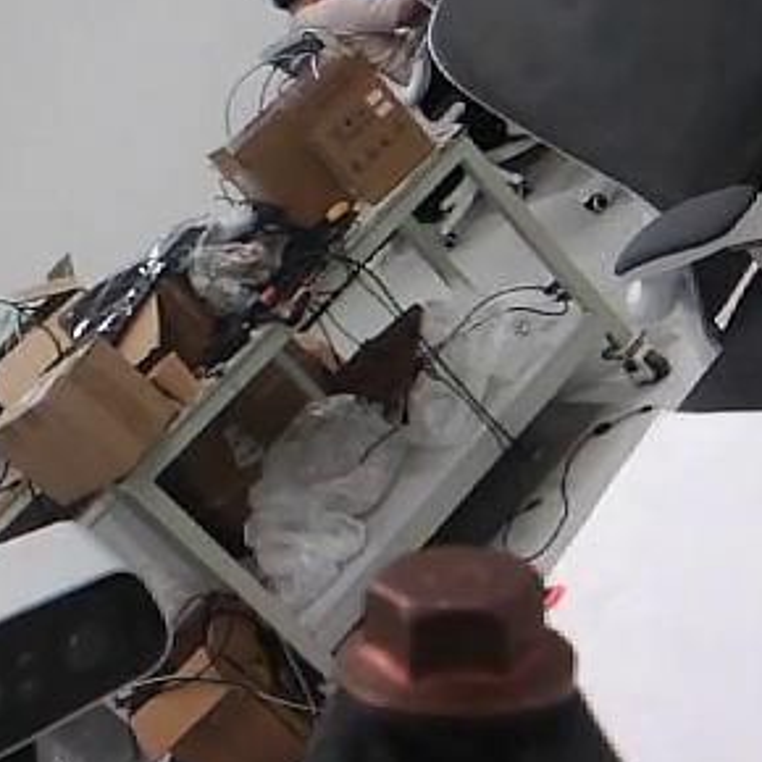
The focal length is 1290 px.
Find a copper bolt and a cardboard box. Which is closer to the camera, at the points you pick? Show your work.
Copper bolt: pixel (450, 639), depth ≈ 9.9 cm
Cardboard box: pixel (90, 421), depth ≈ 261.8 cm
Depths: 9.9 < 261.8
Answer: copper bolt
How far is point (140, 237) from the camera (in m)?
4.449
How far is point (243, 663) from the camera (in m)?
2.905
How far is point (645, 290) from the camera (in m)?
1.773
